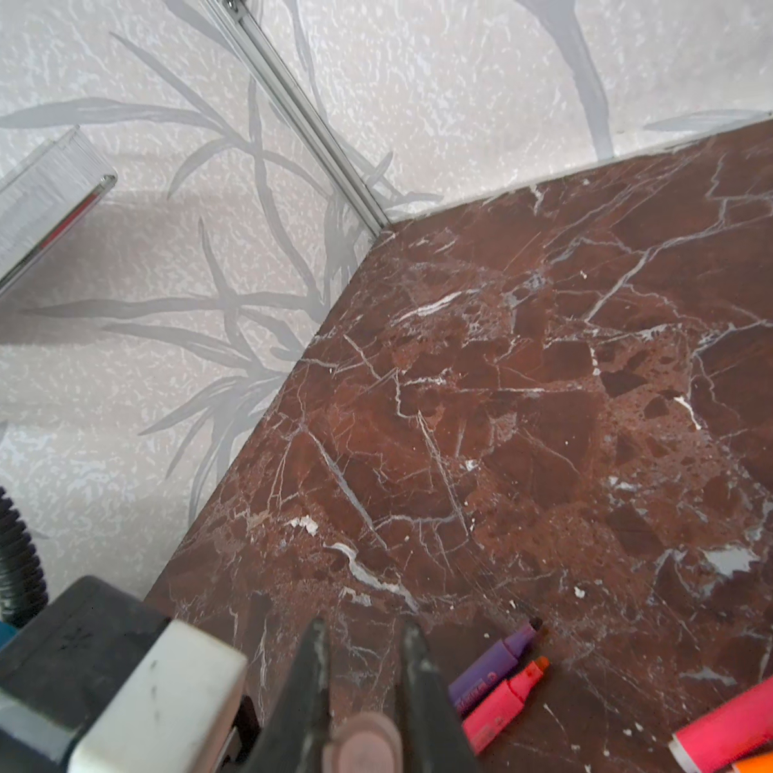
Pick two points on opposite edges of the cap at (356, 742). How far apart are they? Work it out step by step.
True size ≈ 1.1 cm
Edge pixels: (328, 742), (402, 742)
Size in pixels = 402 - 328 = 74 px
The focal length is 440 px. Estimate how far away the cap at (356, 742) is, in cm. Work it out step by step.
Distance from the camera = focal length * true size / size in pixels = 440 * 1.1 / 74 = 6.5 cm
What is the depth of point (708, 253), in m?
0.340
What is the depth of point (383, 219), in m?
0.790
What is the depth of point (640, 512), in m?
0.270
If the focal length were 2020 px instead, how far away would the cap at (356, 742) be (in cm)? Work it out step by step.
Distance from the camera = focal length * true size / size in pixels = 2020 * 1.1 / 74 = 30.0 cm
